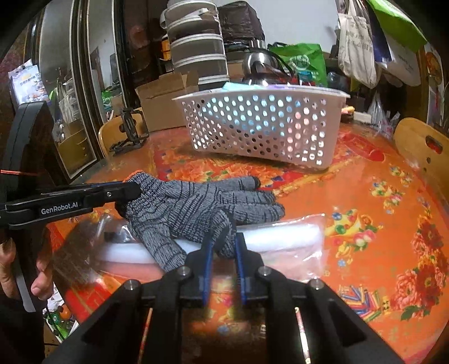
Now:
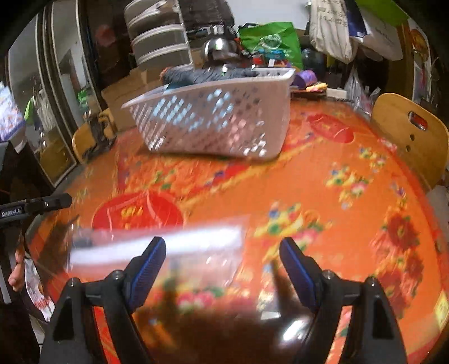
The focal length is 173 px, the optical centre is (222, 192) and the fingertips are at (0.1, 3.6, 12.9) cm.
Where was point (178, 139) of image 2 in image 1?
[233, 140]
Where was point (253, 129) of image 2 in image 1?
[315, 139]
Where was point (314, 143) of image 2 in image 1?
[354, 159]
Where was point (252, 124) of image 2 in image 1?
[315, 134]
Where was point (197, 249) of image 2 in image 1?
[280, 244]
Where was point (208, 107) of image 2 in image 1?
[275, 112]
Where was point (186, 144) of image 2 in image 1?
[241, 146]
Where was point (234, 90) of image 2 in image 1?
[303, 98]
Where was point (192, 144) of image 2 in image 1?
[248, 148]
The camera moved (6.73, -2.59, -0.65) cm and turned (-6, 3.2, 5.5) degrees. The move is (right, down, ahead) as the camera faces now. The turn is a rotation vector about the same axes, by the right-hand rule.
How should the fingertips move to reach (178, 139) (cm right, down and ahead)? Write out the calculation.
Match in image 1: (233, 140)
Lens distortion: too large to triangulate
Depth by eye: about 27.4 cm
Right of the camera: about -7.4 cm
Down from the camera: about -9.0 cm
Offset = (right, down, depth) - fingertips = (-7.4, -9.0, 27.4) - (0.1, 3.6, 12.9) = (-7.5, -12.6, 14.5) cm
Between the fingers? no
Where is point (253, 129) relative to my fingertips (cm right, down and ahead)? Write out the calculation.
Match in image 1: (315, 139)
Lens distortion: too large to triangulate
Depth by eye: about 20.7 cm
Right of the camera: about 4.0 cm
Down from the camera: about -8.0 cm
Offset = (right, down, depth) - fingertips = (4.0, -8.0, 20.7) - (0.1, 3.6, 12.9) = (3.9, -11.6, 7.8) cm
Between the fingers? no
